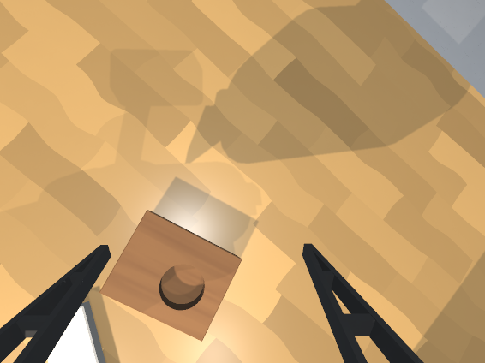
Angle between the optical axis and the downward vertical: 16°
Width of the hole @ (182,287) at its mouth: 2.5 centimeters
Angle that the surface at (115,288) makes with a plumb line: 90°
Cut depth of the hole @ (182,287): 1.1 centimeters
